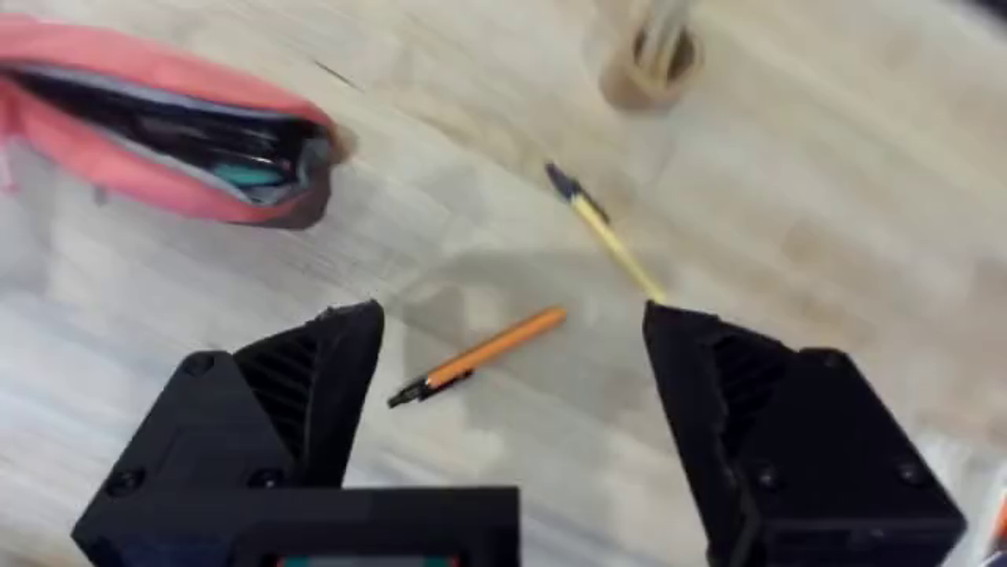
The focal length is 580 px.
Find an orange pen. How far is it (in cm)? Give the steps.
Pixel: (543, 322)
Opposite edges: (391, 405), (565, 311)
Apparent size = sqrt((565 - 391)**2 + (405 - 311)**2) = 198 px
Real size ~ 14.4 cm
Distance from the camera = focal length * real size / apparent size = 580 * 14.4 / 198 = 42.2 cm
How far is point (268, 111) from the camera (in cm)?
33.9
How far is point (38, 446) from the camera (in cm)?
39.3
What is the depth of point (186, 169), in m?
0.326
